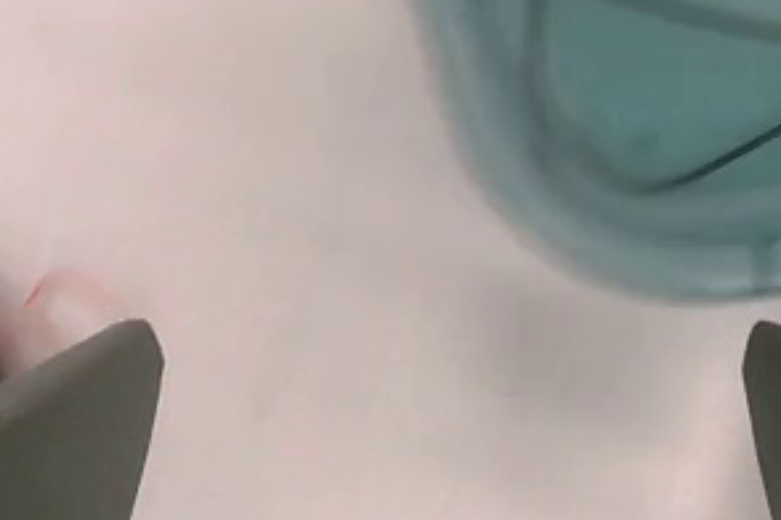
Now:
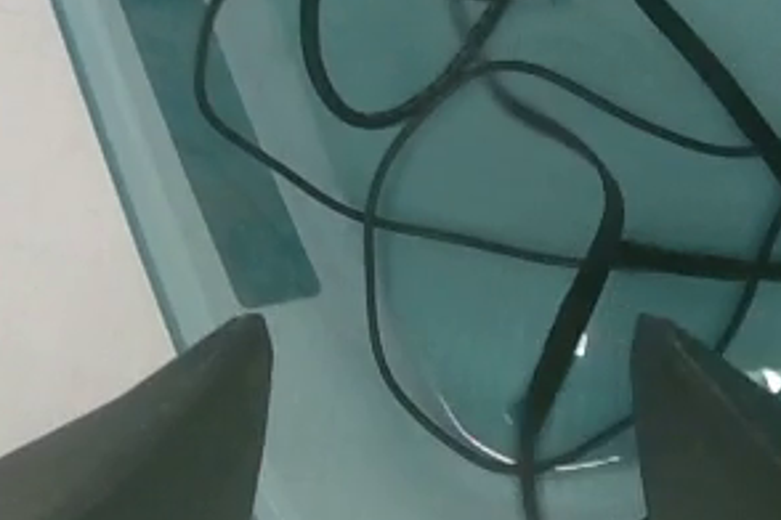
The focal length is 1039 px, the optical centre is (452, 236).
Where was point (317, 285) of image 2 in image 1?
[486, 6]
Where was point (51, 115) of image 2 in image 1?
out of view
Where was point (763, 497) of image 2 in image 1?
on the gripper
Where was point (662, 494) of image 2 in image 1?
on the gripper
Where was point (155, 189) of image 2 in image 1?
out of view
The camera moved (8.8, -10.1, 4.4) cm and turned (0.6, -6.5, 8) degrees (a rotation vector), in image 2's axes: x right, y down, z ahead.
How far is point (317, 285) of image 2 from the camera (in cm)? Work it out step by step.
Same point in image 1: (486, 6)
Lens distortion: small
Without the rotation = (486, 6) rotated by (-0.6, 6.5, -8) degrees = (572, 5)
Disparity in y = 5 - 285 = -280 px
Pixels from centre = 5 - 236 = -231 px
Depth = (focal length · move down - pixels from centre · move ahead) / disparity = (1039 · (-10.1) - (-231) · 4.4) / (-280) = (-10493.9 - (-1016.4)) / (-280) = -9477.5 / (-280) = 33.8 cm
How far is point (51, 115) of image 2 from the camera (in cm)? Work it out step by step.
Same point in image 1: out of view, so can't triangulate
Estimated depth ≈ 38.7 cm
